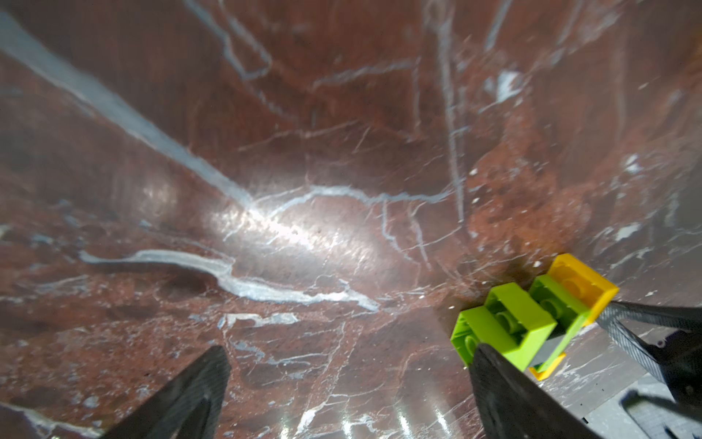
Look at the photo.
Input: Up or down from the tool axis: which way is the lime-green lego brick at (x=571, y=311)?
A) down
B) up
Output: A
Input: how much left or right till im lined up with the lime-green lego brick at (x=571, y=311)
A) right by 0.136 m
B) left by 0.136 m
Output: A
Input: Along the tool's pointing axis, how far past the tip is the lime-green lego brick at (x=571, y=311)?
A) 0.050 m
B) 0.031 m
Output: A
